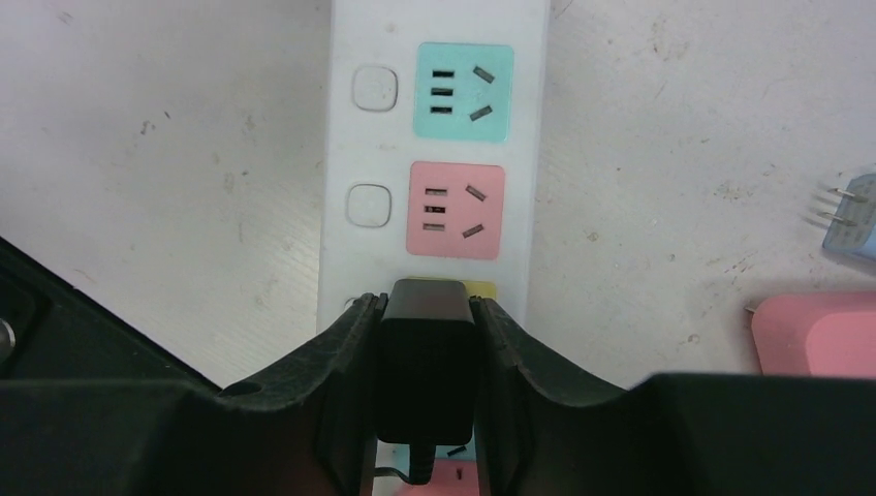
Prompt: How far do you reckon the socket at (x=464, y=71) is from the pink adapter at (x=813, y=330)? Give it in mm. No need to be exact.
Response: About 184 mm, straight-line.

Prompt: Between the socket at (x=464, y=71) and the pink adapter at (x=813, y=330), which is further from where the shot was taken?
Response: The more distant is the pink adapter.

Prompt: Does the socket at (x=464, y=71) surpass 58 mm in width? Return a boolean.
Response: false

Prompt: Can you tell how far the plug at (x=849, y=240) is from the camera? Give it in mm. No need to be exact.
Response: The plug at (x=849, y=240) sits about 219 mm away.

